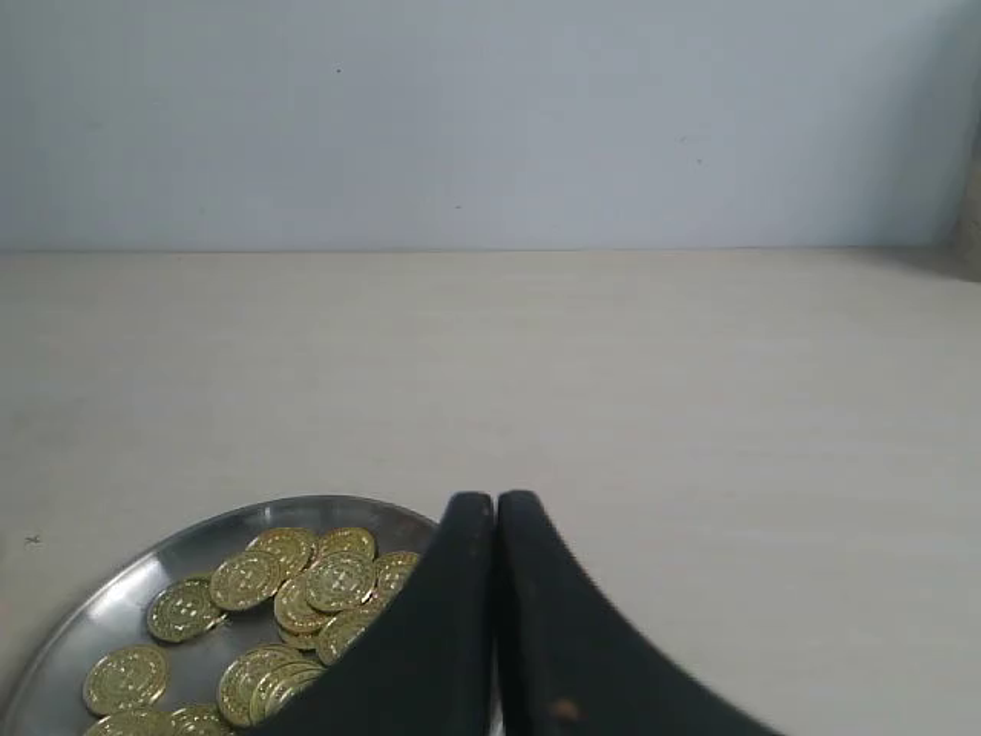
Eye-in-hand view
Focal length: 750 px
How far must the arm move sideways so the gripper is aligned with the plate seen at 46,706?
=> left: 17.7 cm
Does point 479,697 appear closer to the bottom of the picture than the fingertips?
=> yes
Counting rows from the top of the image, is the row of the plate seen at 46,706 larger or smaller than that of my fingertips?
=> larger
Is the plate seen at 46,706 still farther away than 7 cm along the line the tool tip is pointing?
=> yes
